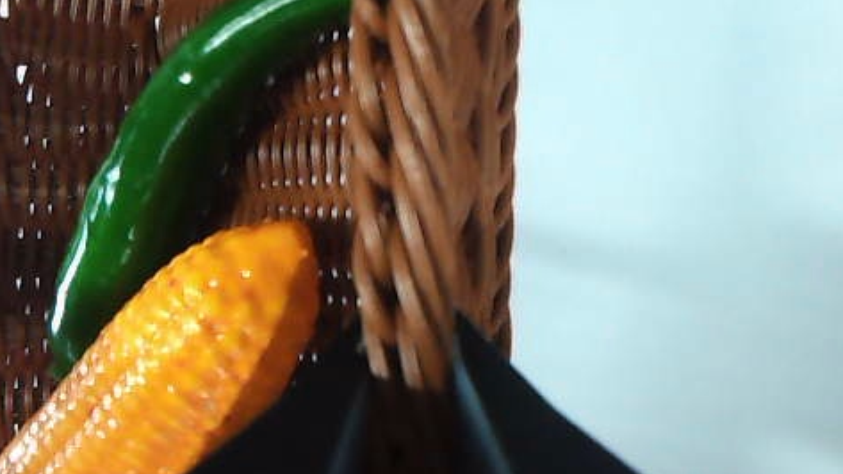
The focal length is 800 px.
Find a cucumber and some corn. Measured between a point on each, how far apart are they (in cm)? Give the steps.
Cucumber: pixel (173, 155), depth ≈ 20.7 cm
Corn: pixel (173, 369), depth ≈ 16.2 cm
Difference in the image plane ≈ 4.6 cm
Depth difference = 20.7 - 16.2 = 4.5 cm
Total distance = √(difference in the image plane² + depth difference²) = √(4.6² + 4.5²) = 6.4 cm
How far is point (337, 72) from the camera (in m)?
0.204
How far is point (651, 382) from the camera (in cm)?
28.0
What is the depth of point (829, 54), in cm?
28.0
